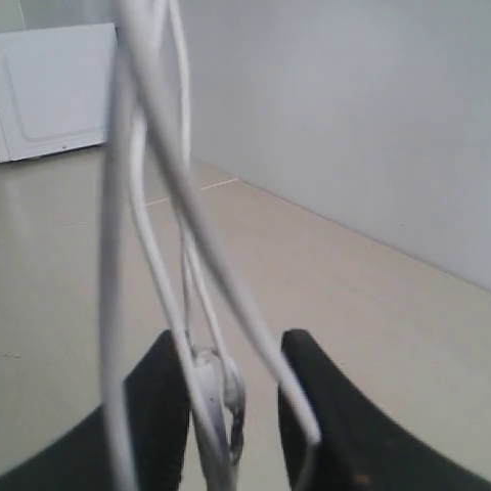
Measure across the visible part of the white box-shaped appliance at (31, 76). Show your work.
Real size: about 25.1 cm
Edge pixels: (26, 29), (41, 156)
Apparent size = sqrt((41 - 26)^2 + (156 - 29)^2) = 128 px
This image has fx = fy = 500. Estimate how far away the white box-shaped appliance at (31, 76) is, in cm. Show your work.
Distance = focal length * real size / apparent size = 500 * 25.1 / 128 = 98.0 cm
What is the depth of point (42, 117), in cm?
105.3
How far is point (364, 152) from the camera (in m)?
0.602
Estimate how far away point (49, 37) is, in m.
1.009
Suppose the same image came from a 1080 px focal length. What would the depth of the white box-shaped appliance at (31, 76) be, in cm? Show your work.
Distance = focal length * real size / apparent size = 1080 * 25.1 / 128 = 211.8 cm
